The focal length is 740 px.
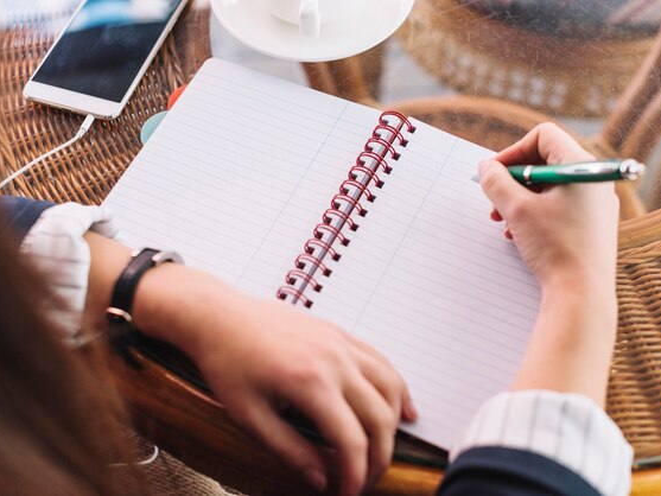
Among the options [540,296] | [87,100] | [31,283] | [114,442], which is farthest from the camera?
[87,100]

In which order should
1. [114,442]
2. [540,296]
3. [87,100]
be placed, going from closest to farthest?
[114,442] → [540,296] → [87,100]

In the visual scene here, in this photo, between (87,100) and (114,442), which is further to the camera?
(87,100)

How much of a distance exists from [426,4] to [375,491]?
0.54m

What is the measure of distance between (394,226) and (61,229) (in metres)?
0.28

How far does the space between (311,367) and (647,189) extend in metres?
0.38

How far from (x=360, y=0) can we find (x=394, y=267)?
0.31m

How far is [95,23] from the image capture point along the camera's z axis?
79 cm

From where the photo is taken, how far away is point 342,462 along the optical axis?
53 centimetres

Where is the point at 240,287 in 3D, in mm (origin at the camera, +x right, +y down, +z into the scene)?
(-77, 34, 628)

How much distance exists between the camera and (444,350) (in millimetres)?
595

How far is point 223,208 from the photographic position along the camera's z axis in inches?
26.5

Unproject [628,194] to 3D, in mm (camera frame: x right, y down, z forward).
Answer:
(283, -51, 700)

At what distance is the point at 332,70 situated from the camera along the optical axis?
77cm

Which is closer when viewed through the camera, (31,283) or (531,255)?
(31,283)

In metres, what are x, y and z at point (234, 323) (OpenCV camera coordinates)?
(-0.07, 0.06, 0.57)

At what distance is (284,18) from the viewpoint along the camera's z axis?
30.2 inches

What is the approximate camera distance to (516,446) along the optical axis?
1.71ft

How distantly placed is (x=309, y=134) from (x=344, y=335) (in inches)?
9.1

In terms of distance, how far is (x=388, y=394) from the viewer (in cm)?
55

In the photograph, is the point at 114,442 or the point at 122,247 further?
the point at 122,247

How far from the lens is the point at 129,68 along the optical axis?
76 cm

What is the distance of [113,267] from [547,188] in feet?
1.24
